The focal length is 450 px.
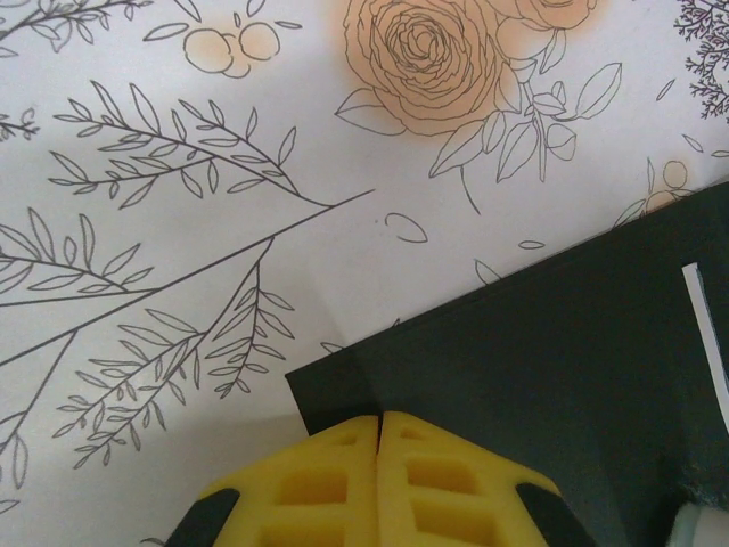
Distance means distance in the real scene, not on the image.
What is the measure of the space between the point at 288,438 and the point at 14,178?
0.071 meters

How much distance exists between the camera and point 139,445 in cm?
8.3

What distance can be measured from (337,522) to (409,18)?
0.334ft

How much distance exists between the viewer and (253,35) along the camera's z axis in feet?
0.300

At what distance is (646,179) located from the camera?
0.118m

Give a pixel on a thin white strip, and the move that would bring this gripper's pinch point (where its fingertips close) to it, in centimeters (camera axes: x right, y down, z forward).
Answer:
[706,335], offset (9.0, -1.8, 2.5)

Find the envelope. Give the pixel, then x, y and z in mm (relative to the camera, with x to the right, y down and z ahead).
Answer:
[547, 377], at (43, 25, 106)

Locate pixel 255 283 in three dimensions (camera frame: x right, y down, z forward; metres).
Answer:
(-0.023, 0.002, 0.090)

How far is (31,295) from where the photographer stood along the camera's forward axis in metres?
0.079

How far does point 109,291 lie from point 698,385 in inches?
5.68

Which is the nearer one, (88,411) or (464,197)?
(88,411)

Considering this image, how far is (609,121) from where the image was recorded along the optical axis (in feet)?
0.379

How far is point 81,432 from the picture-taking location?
0.081m

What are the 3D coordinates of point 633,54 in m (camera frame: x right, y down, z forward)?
(0.072, -0.059, 0.118)

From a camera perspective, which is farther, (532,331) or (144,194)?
(532,331)

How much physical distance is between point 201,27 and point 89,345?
66 mm

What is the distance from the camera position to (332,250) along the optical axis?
0.095 m

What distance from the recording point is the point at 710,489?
11.9 cm
